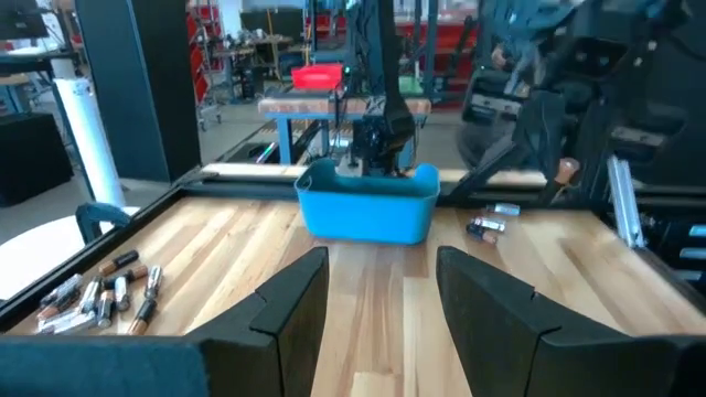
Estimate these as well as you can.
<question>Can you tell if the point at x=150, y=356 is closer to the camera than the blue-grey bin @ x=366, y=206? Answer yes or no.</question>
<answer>Yes.</answer>
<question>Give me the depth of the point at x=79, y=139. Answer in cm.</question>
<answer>It's about 206.0 cm away.</answer>
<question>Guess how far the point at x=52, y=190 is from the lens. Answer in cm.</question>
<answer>The depth is 298.1 cm.</answer>
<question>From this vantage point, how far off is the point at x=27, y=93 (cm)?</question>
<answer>Somewhere near 334.8 cm.</answer>
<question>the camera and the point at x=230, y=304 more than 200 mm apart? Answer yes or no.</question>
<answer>Yes.</answer>
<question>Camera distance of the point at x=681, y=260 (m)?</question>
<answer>I'd say 0.594 m.</answer>
